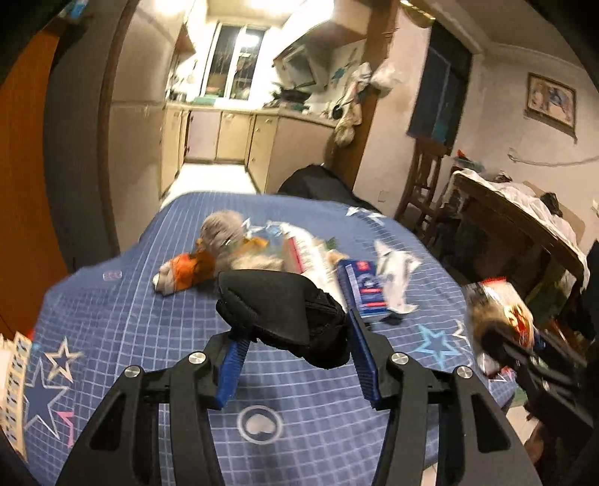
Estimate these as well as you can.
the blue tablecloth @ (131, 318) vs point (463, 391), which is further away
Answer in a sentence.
Of the blue tablecloth @ (131, 318) and point (463, 391), the more distant from the viewpoint is the blue tablecloth @ (131, 318).
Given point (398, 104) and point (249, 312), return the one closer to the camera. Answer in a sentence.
Point (398, 104) and point (249, 312) differ in depth, and the closer of them is point (249, 312).
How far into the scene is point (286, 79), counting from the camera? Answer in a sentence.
As far as I can tell, point (286, 79) is 233.3 centimeters from the camera.
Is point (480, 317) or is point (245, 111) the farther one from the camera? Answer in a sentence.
Of point (480, 317) and point (245, 111), the more distant from the viewpoint is point (245, 111).
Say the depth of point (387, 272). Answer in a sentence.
In this image, the depth of point (387, 272) is roughly 31.4 centimeters.
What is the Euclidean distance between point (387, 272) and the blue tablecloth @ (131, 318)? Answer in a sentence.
A straight line from point (387, 272) to the blue tablecloth @ (131, 318) would be 33.8 centimeters long.
